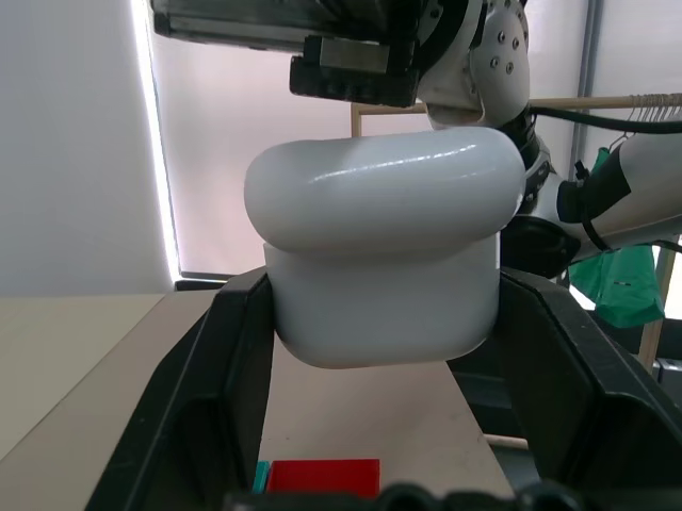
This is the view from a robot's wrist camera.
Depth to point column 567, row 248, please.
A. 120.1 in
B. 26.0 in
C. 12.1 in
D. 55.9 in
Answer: C
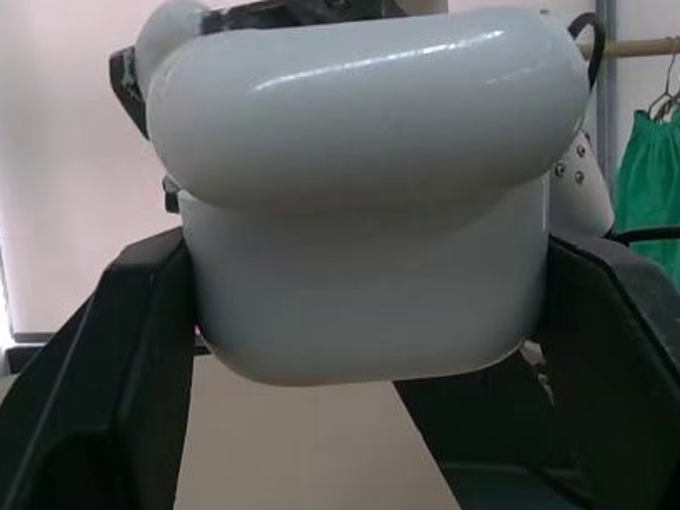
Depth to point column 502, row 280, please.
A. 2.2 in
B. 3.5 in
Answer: B
